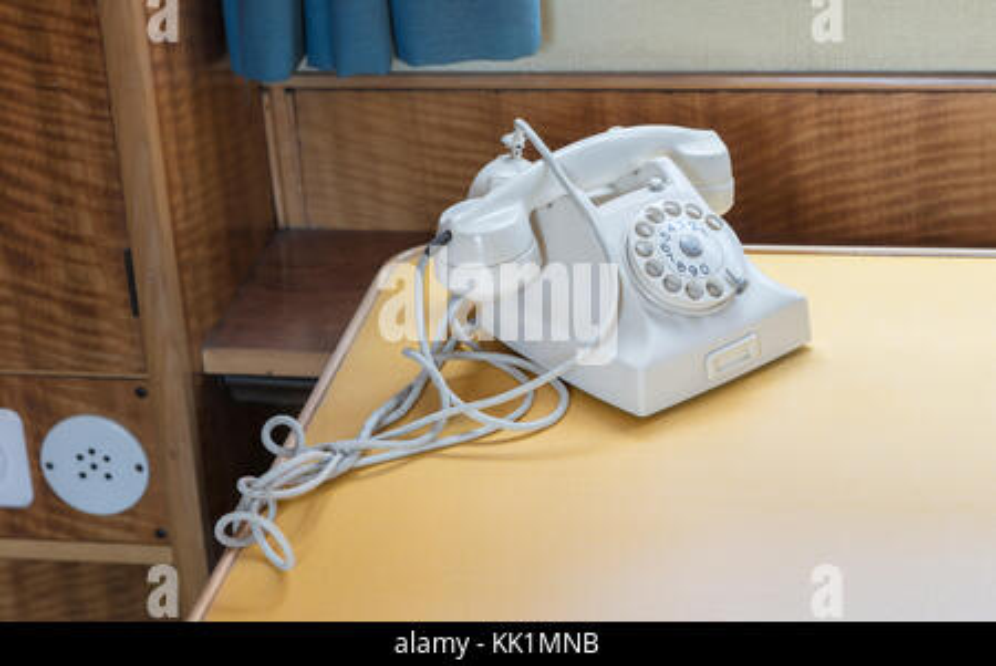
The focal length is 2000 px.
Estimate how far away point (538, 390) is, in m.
1.588
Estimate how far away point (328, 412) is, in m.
1.580
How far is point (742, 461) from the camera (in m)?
1.477
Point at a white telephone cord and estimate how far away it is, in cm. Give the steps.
Position in the image: (397, 408)
Opposite edges: (224, 545), (596, 235)
Size in pixels = √((596 − 224)² + (545 − 235)²) = 484 px
Real size ≈ 36.0 cm
Distance from the camera = focal length × real size ÷ size in pixels = 2000 × 36.0 ÷ 484 = 148.8 cm
